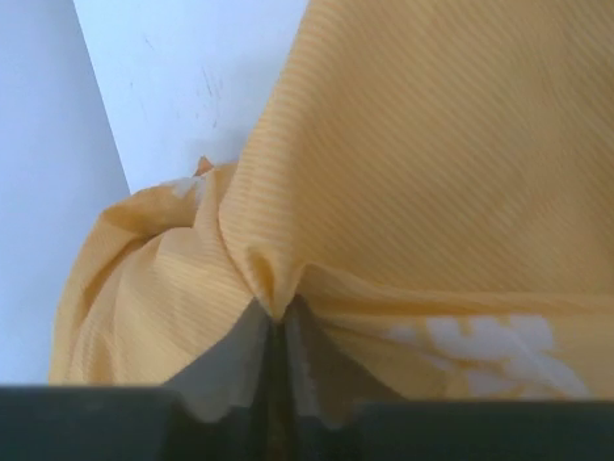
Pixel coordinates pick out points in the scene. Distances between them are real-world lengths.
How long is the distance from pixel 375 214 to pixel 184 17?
1.103ft

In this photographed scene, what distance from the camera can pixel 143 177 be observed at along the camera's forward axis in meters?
0.57

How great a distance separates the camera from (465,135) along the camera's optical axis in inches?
6.18

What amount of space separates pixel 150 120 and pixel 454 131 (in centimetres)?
42.2

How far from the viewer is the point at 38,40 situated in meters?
0.64

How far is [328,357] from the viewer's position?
9.3 cm

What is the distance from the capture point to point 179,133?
1.565 feet

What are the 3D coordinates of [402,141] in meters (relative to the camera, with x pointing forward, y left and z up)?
(0.155, -0.028, 0.027)

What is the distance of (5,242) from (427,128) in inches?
25.84

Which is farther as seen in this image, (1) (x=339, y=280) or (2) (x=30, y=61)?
(2) (x=30, y=61)

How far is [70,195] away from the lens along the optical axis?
2.279ft

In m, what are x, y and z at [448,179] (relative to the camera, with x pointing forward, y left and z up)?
(0.158, -0.043, 0.016)

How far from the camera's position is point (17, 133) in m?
0.64

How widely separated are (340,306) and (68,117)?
652mm

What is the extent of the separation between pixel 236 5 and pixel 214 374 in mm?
339

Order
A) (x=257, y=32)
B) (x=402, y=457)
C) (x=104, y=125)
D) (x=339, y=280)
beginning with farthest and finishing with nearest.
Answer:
1. (x=104, y=125)
2. (x=257, y=32)
3. (x=339, y=280)
4. (x=402, y=457)

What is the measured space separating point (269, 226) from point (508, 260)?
0.08m

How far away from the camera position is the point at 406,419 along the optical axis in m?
0.03

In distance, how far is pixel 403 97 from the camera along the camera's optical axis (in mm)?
154

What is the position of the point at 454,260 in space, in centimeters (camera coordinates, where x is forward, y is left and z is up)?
(16.3, -4.6, -0.9)

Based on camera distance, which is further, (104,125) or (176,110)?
(104,125)

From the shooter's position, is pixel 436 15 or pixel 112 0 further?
pixel 112 0

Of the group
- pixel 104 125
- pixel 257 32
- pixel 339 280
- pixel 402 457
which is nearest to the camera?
pixel 402 457
